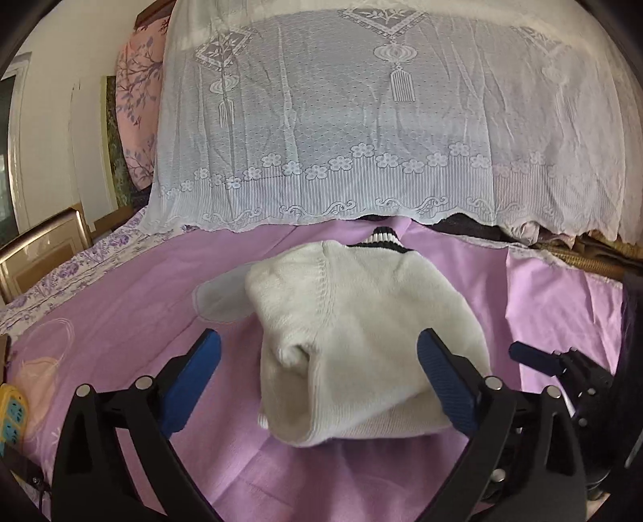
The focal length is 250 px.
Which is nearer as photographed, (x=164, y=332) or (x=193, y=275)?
(x=164, y=332)

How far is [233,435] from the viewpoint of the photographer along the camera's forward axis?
163 mm

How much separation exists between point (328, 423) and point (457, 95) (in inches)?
25.02

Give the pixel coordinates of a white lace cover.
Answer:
[362,121]

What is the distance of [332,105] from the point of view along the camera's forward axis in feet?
1.593

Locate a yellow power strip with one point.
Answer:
[12,414]

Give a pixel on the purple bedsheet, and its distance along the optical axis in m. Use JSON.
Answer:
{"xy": [133, 305], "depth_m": 0.298}

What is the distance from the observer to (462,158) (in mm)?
466

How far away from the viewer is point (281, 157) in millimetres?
554

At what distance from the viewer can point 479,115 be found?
406mm

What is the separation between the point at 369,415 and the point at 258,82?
2.232ft

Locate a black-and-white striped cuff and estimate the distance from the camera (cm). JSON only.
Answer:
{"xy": [382, 237], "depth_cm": 30.9}

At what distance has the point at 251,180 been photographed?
1.908 feet

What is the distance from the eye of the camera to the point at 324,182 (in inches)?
21.91

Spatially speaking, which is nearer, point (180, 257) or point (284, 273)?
point (284, 273)

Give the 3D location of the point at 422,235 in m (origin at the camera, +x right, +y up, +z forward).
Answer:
(0.212, 0.060, 0.475)

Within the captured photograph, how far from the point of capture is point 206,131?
558 mm

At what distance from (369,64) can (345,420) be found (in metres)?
0.633

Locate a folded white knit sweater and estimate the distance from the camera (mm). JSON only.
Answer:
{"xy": [354, 333], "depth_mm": 163}

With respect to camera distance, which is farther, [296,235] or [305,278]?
[296,235]

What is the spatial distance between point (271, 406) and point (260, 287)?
8.6 cm

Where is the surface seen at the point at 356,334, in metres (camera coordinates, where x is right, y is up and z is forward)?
(0.026, -0.048, 0.163)
